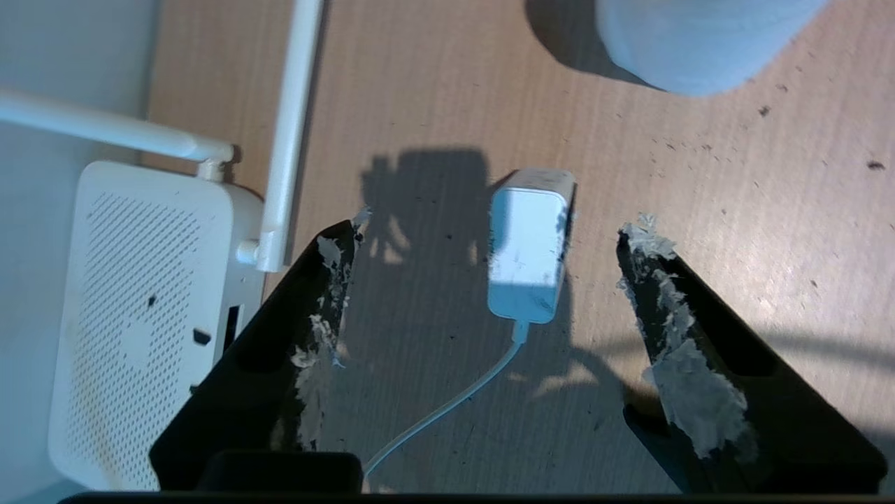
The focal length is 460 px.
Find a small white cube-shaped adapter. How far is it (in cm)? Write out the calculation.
Location: (533, 200)
Endpoints: (490, 240), (566, 248)
Apparent span = sqrt((566 - 490)^2 + (248 - 240)^2) = 76 px
Actual span: about 2.7 cm
Distance = focal length * actual span / apparent span = 460 * 2.7 / 76 = 16.3 cm
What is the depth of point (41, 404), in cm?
27.9
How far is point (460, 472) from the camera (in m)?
0.256
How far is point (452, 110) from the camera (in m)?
0.248
